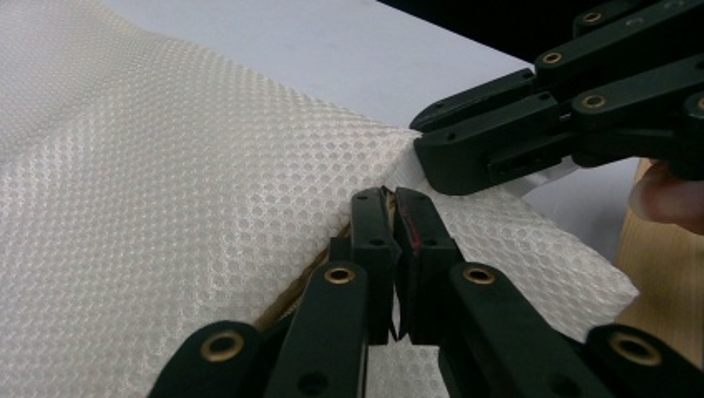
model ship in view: NO
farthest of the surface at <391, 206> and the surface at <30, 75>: the surface at <30, 75>
